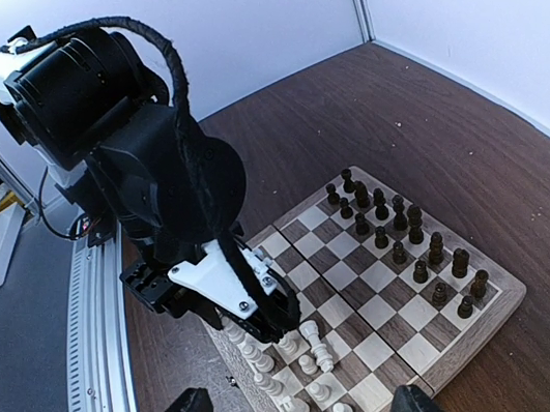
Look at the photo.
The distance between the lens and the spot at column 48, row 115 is 6.6 in.
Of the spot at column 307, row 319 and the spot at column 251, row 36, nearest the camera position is the spot at column 307, row 319.
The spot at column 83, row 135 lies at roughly 7.5 in from the camera.
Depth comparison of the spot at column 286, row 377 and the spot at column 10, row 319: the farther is the spot at column 10, row 319.
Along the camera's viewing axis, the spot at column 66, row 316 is 20.4 in out.
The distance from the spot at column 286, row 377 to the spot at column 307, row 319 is 2.6 in.
